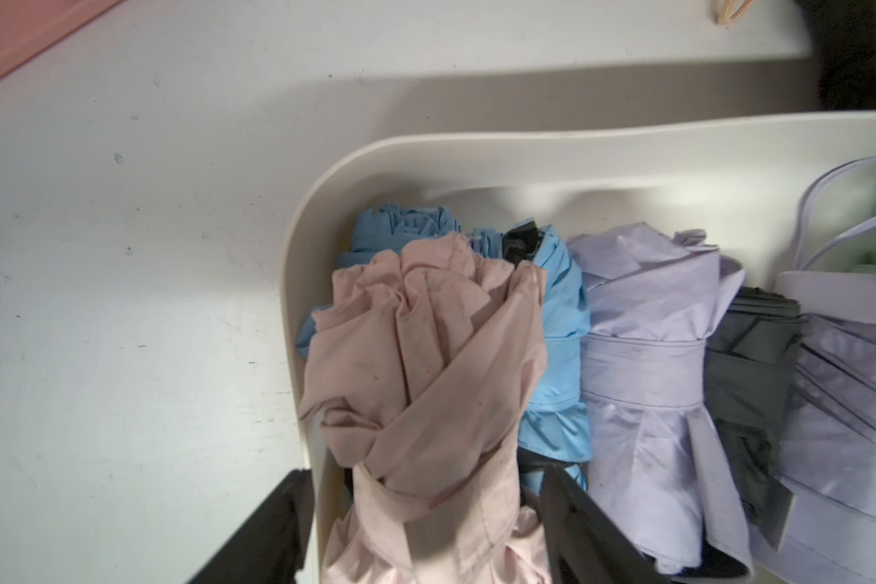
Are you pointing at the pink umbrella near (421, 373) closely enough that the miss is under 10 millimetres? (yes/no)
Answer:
No
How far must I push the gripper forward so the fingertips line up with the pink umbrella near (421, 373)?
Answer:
About 1.7 centimetres, forward only.
